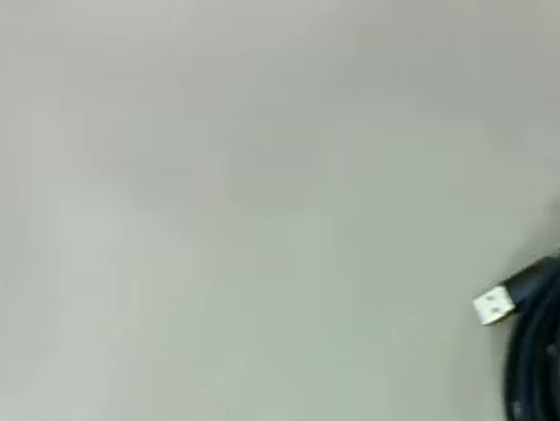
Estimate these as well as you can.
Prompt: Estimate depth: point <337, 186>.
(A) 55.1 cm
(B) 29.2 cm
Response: (B)

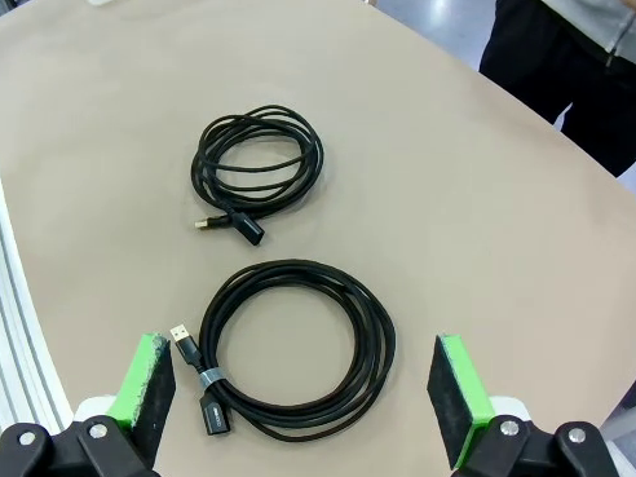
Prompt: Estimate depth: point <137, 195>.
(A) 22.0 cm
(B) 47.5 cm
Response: (B)

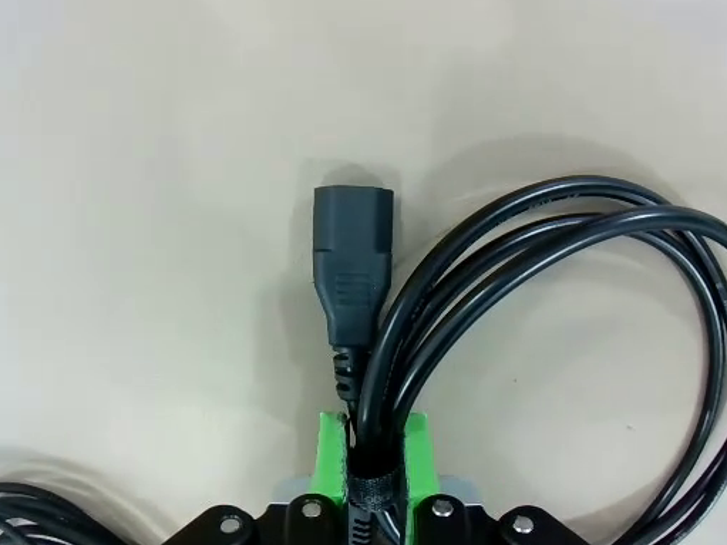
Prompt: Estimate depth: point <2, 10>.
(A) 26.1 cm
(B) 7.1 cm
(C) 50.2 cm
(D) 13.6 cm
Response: (D)

